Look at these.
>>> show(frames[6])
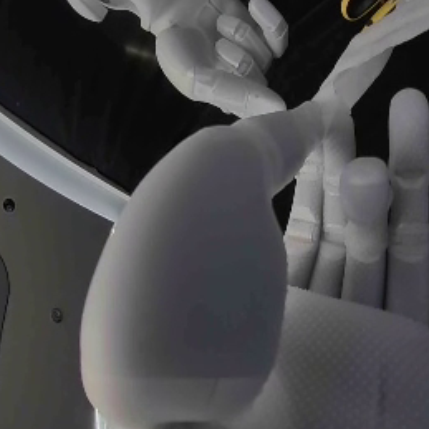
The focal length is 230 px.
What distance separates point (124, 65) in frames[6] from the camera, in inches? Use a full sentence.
Point (124, 65) in frames[6] lies at roughly 40.4 in from the camera.
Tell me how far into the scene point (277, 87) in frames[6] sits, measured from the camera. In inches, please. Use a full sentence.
The camera is separated from point (277, 87) in frames[6] by 33.2 in.
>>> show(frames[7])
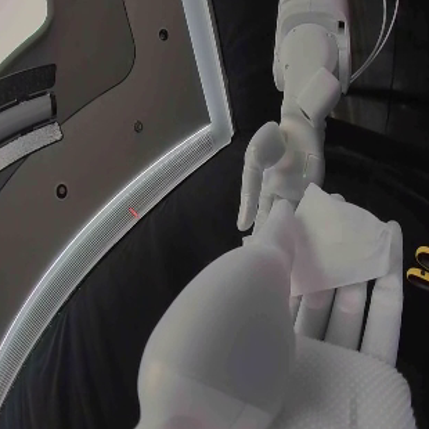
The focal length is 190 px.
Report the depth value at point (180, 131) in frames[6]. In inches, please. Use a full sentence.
The camera sees point (180, 131) in frames[6] at a depth of 52.7 in.
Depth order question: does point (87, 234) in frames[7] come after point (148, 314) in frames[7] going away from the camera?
yep
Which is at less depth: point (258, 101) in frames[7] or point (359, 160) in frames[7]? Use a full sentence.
Of point (258, 101) in frames[7] and point (359, 160) in frames[7], the lower depth value goes to point (359, 160) in frames[7].
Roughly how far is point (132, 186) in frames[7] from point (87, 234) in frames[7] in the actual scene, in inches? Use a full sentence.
From point (132, 186) in frames[7] to point (87, 234) in frames[7] it is 16.9 in.
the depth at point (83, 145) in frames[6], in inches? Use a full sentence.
From where the picture was taken, point (83, 145) in frames[6] is about 52.8 in away.
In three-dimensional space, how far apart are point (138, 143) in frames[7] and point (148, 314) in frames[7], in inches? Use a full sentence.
The segment joining point (138, 143) in frames[7] and point (148, 314) in frames[7] has a length of 35.8 in.
